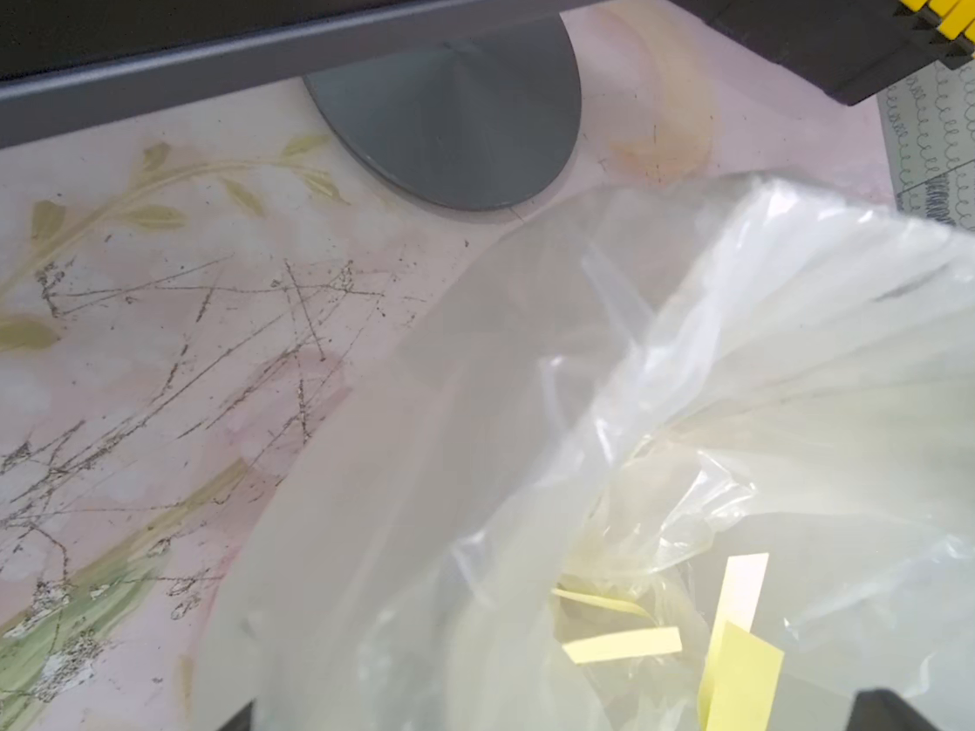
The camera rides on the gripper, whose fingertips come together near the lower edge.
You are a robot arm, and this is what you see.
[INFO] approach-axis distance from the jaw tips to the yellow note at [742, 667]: 11.0 cm
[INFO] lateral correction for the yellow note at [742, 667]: Right
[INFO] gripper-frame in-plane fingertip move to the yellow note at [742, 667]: Right 7.0 cm, then down 11.8 cm
